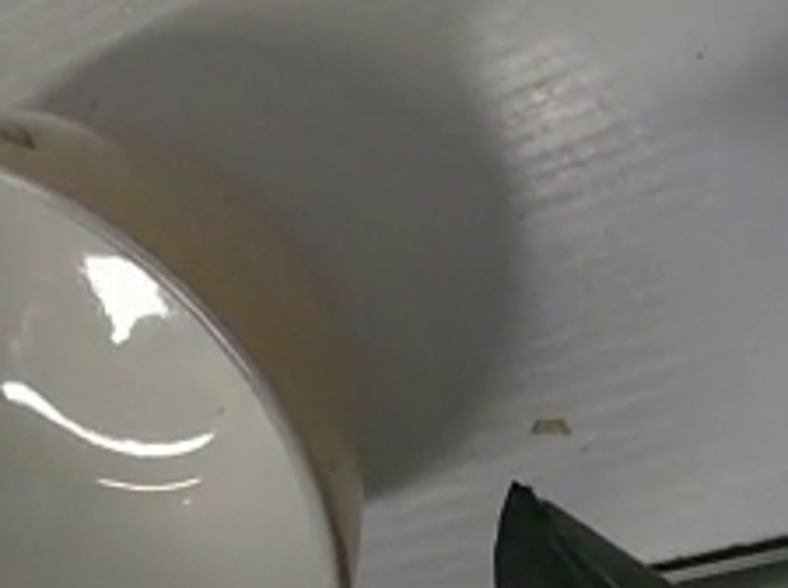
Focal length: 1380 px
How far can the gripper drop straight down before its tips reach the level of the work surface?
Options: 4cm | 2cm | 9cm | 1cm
9cm
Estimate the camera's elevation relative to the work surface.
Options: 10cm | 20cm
20cm
